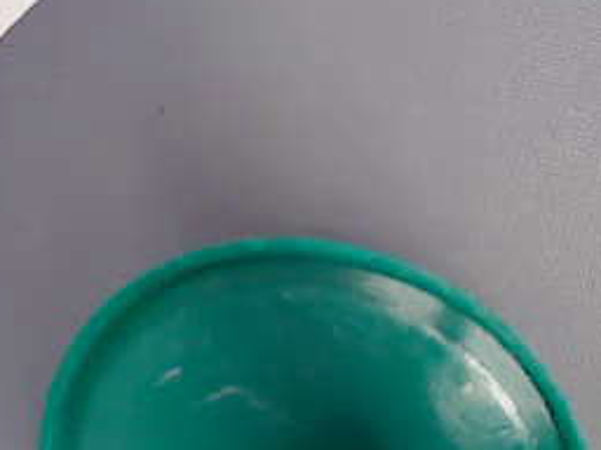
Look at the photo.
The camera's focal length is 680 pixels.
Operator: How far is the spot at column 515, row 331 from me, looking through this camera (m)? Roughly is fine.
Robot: Looks like 0.08m.
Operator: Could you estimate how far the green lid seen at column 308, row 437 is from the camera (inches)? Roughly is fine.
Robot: Estimated at 3in.
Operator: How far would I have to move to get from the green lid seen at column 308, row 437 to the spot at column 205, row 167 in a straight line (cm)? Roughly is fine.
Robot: Somewhere around 4cm.
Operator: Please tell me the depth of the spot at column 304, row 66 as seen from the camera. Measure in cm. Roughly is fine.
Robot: Roughly 9cm.
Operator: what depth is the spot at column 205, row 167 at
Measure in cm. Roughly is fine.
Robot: 10cm.
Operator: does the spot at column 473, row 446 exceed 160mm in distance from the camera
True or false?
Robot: False
